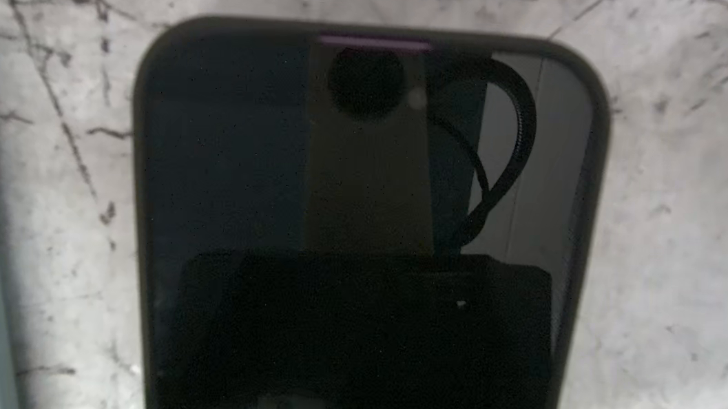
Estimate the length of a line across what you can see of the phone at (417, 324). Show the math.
Real size ≈ 7.8 cm
Endpoints: (144, 324), (573, 324)
Size in pixels = 573 − 144 = 429 px
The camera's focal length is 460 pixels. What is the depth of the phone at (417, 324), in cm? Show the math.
Depth = focal length × real size / size in pixels = 460 × 7.8 / 429 = 8.4 cm
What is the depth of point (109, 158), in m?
0.09
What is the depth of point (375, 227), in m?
0.08
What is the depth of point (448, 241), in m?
0.08
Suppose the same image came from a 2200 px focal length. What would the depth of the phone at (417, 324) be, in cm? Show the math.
Depth = focal length × real size / size in pixels = 2200 × 7.8 / 429 = 40.0 cm
